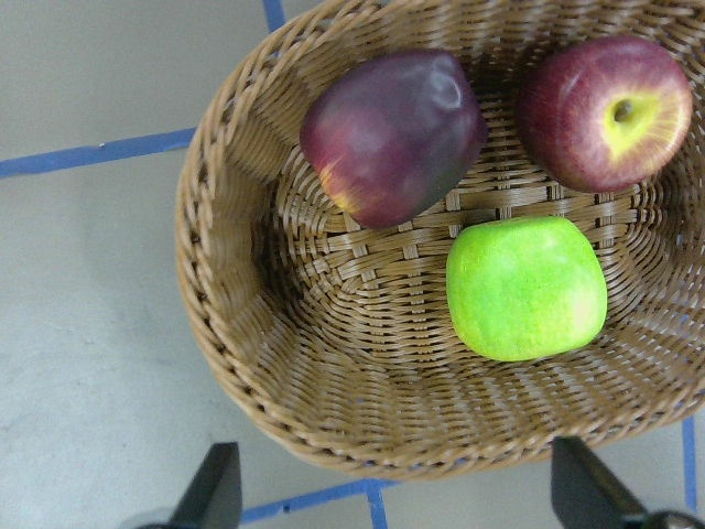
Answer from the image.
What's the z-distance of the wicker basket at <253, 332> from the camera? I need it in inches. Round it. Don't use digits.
ten inches

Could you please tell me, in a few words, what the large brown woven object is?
A wicker basket

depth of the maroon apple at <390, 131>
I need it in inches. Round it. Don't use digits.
nine inches

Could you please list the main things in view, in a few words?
Apples, wicker basket, blue tape, gripper fingers

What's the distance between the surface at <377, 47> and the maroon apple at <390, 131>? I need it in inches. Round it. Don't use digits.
two inches

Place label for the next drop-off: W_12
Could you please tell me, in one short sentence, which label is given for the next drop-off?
The label for the next drop-off is W_12.

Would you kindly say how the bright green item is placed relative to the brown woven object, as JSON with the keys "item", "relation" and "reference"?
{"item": "bright green item", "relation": "in", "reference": "brown woven object"}

